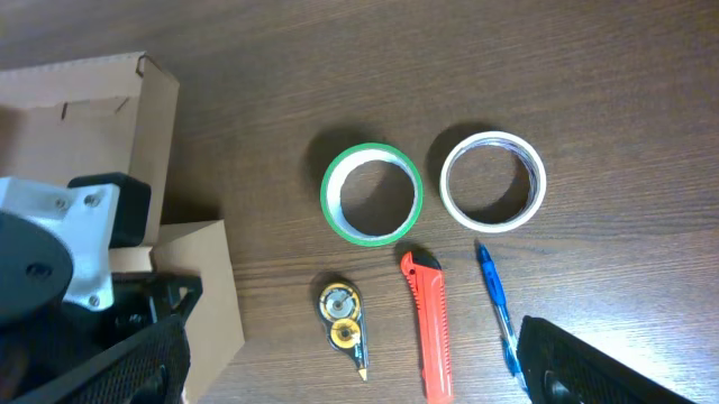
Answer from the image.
Question: If this photo were rotated 180 degrees, would the white tape roll at (500, 139) end up right of centre?
Answer: No.

Question: If the image were mistakenly rotated 180 degrees, which side of centre would the white tape roll at (500, 139) land on, right or left?
Answer: Left.

